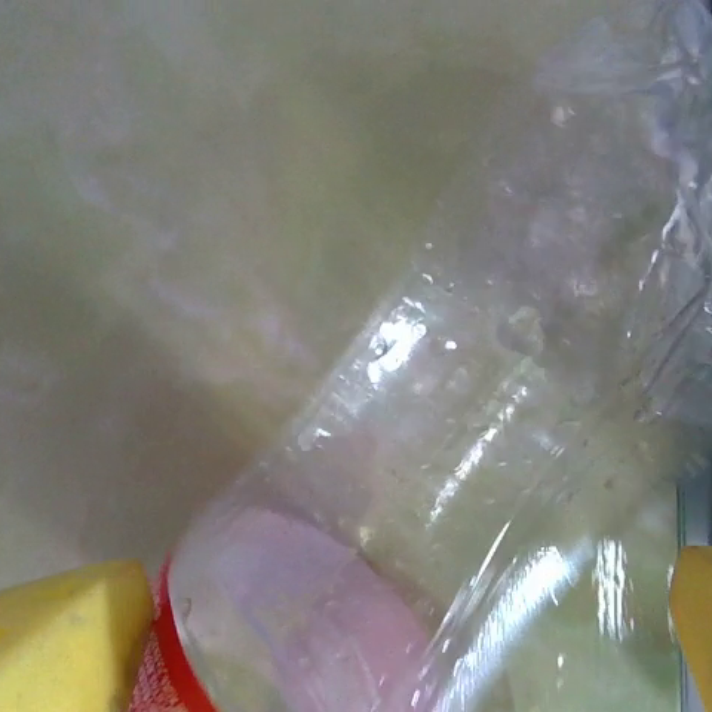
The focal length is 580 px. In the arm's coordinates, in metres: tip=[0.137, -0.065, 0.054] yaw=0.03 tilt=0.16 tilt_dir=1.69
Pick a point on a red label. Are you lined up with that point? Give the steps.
Red label: at (166, 686)
Spot straight below the gripper: (411, 458)
Error right in the picture ~ -0.039 m
Error up in the picture ~ -0.015 m
Picture right, in the arm's axes = (cos(yaw), sin(yaw)) = (cos(0.03), sin(0.03)) = (1.000, 0.030)
Picture up, in the arm's axes = (-sin(yaw), cos(yaw)) = (-0.030, 1.000)
Move = error right * picture right + error up * picture up = -0.039 * (1.000, 0.030) + (-0.015) * (-0.030, 1.000) = (-0.039, -0.016) m
Target = tip + move = (0.137, -0.065) + (-0.039, -0.016) = (0.098, -0.081) m
Distance to move = sqrt((-0.039)**2 + (-0.016)**2) = 0.042 m
Lined up (within 0.02 m)? 0.042 >= 0.02, so no
